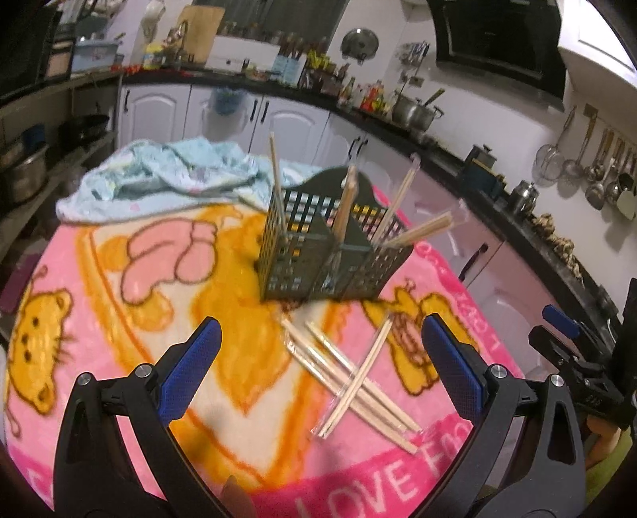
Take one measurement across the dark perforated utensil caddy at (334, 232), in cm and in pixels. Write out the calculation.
Real size ≈ 17.1 cm
Opposite edges: (333, 168), (336, 299)
Size in pixels = √((336 - 333)² + (299 - 168)²) = 131 px
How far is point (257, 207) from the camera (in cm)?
43.3
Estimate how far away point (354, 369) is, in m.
0.25
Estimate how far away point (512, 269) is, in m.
0.45
